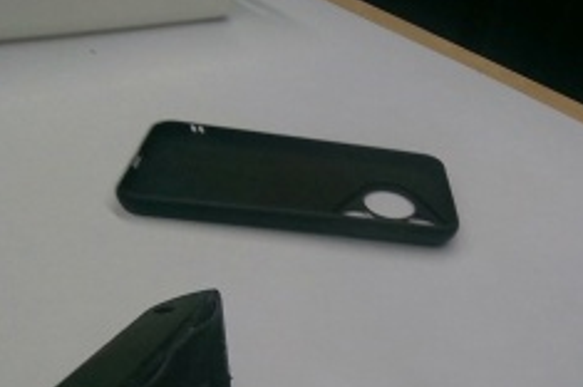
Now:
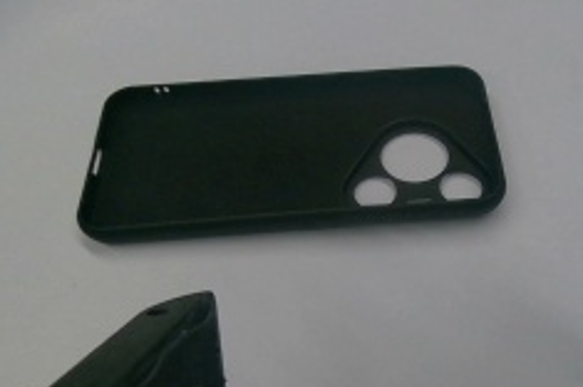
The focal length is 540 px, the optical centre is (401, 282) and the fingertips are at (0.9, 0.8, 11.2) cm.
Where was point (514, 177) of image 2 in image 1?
[465, 225]
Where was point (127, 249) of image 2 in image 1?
[150, 219]
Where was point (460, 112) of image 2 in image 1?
[425, 184]
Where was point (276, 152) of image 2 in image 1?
[283, 180]
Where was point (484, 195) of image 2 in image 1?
[442, 232]
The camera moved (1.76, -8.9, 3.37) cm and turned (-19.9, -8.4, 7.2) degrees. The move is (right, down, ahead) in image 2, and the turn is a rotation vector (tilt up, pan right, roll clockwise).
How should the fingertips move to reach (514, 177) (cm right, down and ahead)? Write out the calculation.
Match in image 1: (465, 225)
Lens distortion: small
Corrected for the turn = (465, 225) rotated by (19.9, 8.4, -7.2) degrees = (538, 0)
Parallax in y = 0 - 177 = -177 px
Pixels from centre = 0 - 282 = -282 px
Depth = (focal length * move down - pixels from centre * move ahead) / parallax = (540 * (-8.9) - (-282) * 3.37) / (-177) = (-4806 - (-950.34)) / (-177) = -3855.66 / (-177) = 21.8 cm
Right of the camera = (x - centre x) * depth / focal length = (514 - 401) * 21.8 / 540 = 4.6 cm
Down from the camera = (y - centre y) * depth / focal length = (177 - 282) * 21.8 / 540 = -4.2 cm
Offset = (right, down, depth) - fingertips = (4.6, -4.2, 21.8) - (0.9, 0.8, 11.2) = (3.7, -5.0, 10.6) cm
Between the fingers? no
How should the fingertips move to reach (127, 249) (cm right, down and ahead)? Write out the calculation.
Match in image 1: (150, 219)
Lens distortion: small
Corrected for the turn = (150, 219) rotated by (19.9, 8.4, -7.2) degrees = (204, 53)
Parallax in y = 53 - 249 = -196 px
Pixels from centre = 53 - 282 = -229 px
Depth = (focal length * move down - pixels from centre * move ahead) / parallax = (540 * (-8.9) - (-229) * 3.37) / (-196) = (-4806 - (-771.73)) / (-196) = -4034.27 / (-196) = 20.6 cm
Right of the camera = (x - centre x) * depth / focal length = (127 - 401) * 20.6 / 540 = -10.5 cm
Down from the camera = (y - centre y) * depth / focal length = (249 - 282) * 20.6 / 540 = -1.3 cm
Offset = (right, down, depth) - fingertips = (-10.5, -1.3, 20.6) - (0.9, 0.8, 11.2) = (-11.4, -2.1, 9.4) cm
Between the fingers? no
